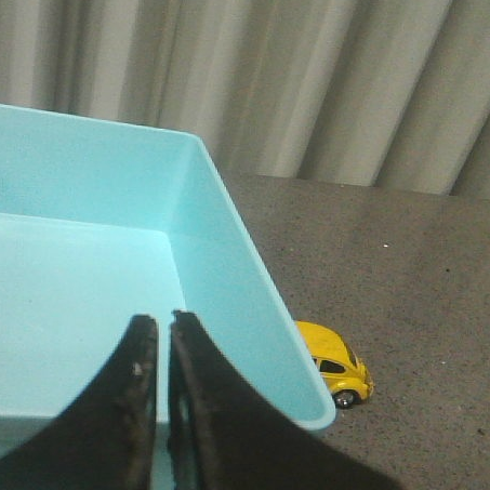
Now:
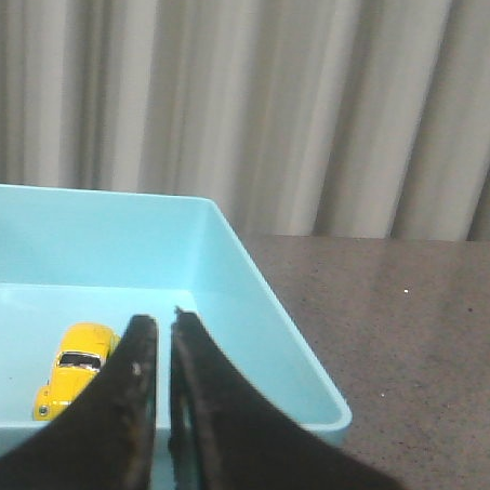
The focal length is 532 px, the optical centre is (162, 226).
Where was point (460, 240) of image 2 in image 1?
[444, 194]
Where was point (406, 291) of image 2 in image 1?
[385, 246]
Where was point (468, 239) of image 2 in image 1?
[453, 193]
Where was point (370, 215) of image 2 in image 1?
[358, 162]
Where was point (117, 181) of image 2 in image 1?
[96, 107]
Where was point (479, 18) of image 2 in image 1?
out of view
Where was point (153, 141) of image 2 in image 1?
[139, 62]
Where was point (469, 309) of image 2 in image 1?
[447, 270]
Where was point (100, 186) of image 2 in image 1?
[76, 111]
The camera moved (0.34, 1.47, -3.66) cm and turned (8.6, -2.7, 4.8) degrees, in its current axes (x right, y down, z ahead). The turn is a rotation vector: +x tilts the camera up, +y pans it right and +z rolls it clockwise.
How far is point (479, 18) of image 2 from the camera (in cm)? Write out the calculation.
In image 1: out of view, so can't triangulate
Estimated depth: about 69.8 cm
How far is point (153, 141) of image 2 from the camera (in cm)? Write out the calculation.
In image 1: (139, 62)
Lens distortion: small
With the camera's turn undone = (139, 62) rotated by (-8.6, 2.7, -4.8) degrees = (155, 148)
Parallax in y = 148 - 141 = 7 px, too small to triangulate
Estimated depth: about 65.9 cm
